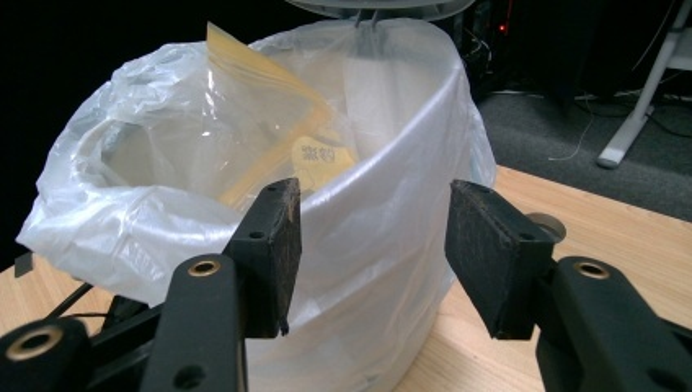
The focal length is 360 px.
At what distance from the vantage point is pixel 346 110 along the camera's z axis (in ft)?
0.95

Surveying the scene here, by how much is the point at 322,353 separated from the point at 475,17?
72.41 inches

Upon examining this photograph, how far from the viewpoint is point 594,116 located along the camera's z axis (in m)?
1.57

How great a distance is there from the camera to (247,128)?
261mm

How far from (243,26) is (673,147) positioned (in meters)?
1.61

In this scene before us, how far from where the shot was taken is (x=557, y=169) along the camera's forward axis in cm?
136.5

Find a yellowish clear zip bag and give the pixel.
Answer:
(278, 123)

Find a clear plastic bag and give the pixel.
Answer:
(408,154)

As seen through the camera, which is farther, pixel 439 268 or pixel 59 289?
pixel 59 289

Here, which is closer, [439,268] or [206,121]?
[439,268]

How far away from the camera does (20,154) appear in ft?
2.84

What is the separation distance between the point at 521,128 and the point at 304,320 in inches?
66.75

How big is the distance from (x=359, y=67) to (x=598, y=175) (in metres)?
1.39

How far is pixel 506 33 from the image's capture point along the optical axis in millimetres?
1695

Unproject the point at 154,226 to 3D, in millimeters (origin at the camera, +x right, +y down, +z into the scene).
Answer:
(-71, 11, 130)

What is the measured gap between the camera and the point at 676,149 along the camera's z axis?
1337 mm

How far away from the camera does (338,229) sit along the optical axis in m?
0.14

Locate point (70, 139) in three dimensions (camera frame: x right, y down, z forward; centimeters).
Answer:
(-15.8, -3.2, 20.3)

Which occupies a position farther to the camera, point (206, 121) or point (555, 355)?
point (206, 121)
